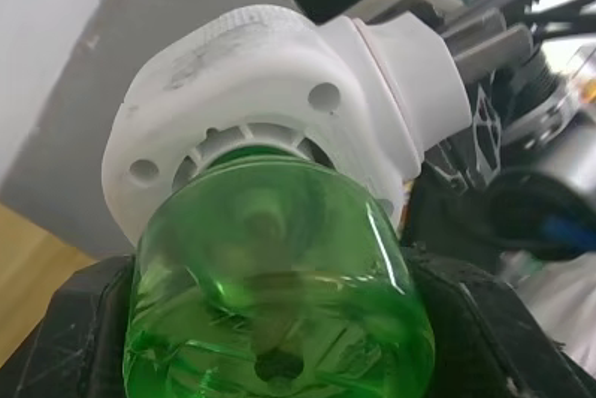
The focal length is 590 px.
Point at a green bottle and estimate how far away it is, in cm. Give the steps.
Pixel: (281, 349)
Edges: (133, 292), (428, 328)
Apparent span = √((428 - 133)² + (328 - 292)²) = 297 px
Real span ≈ 3.9 cm
Depth = focal length × real span / apparent span = 590 × 3.9 / 297 = 7.7 cm
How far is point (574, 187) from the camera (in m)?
0.293
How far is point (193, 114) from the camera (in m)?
0.108
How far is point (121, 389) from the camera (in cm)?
8.0
